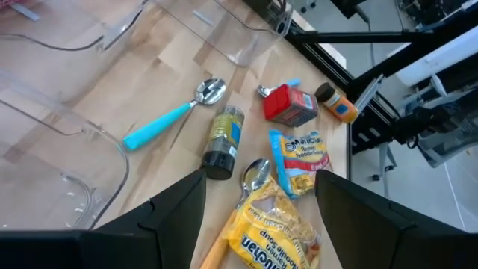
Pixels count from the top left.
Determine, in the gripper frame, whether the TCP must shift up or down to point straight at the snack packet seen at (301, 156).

Move down.

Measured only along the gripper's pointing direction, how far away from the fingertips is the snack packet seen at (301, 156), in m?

It's 0.280 m.

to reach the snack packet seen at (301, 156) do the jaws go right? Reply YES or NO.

YES

